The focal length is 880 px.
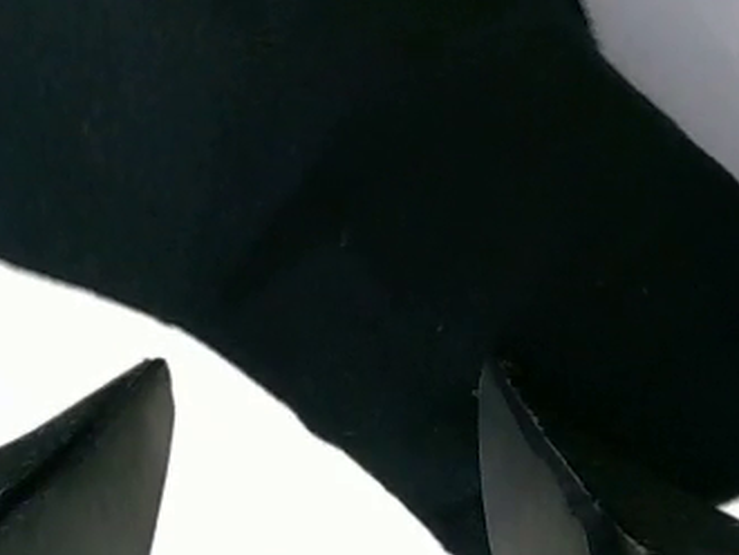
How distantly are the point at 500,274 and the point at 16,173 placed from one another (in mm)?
85

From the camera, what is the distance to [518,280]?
0.128 meters

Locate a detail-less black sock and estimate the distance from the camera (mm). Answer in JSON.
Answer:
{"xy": [180, 79], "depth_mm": 130}

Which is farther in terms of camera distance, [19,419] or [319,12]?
[19,419]

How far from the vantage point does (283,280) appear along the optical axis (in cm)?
14.2

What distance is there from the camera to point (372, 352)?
0.470 ft

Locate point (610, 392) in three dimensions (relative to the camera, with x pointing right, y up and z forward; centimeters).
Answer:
(3.6, -1.7, 13.2)

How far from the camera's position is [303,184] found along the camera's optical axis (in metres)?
0.131

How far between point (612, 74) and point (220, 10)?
0.176 ft

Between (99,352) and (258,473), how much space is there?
4.1 centimetres

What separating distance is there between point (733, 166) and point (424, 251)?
0.147ft

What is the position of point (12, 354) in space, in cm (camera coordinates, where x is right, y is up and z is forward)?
(-7.7, -1.7, 18.8)

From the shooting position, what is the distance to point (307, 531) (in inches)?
7.30

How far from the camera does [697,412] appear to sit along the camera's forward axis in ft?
0.422

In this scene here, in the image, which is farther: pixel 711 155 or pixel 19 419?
pixel 19 419

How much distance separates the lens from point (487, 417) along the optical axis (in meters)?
0.139

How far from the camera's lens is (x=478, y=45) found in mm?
114

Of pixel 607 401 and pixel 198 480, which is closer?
pixel 607 401
